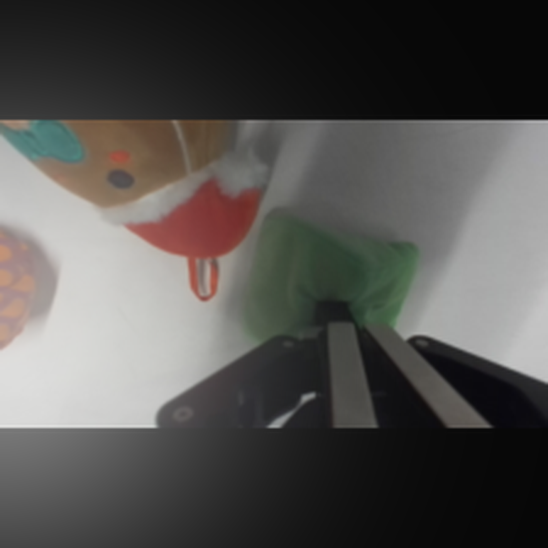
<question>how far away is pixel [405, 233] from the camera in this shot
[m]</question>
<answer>0.188 m</answer>
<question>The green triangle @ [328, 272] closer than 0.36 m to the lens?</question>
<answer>yes</answer>
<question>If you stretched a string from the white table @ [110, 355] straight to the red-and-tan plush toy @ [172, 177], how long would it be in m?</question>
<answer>0.133 m</answer>
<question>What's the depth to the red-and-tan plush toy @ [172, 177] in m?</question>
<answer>0.112 m</answer>
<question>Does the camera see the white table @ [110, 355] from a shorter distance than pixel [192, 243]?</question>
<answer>no</answer>
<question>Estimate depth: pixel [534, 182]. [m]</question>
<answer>0.189 m</answer>
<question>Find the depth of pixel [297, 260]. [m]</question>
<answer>0.155 m</answer>
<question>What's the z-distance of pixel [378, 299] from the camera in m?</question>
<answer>0.158 m</answer>
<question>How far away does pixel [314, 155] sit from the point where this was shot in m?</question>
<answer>0.172 m</answer>
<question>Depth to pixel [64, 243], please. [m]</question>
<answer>0.169 m</answer>
